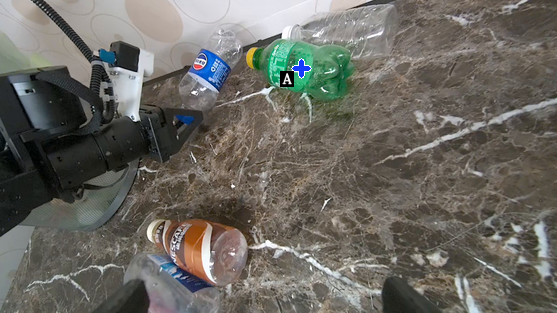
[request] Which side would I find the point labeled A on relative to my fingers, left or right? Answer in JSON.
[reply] {"answer": "right"}
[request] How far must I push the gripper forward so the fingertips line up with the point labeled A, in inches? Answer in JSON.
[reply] {"answer_in": 9.9}
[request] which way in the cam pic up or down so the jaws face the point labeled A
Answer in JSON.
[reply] {"answer": "up"}
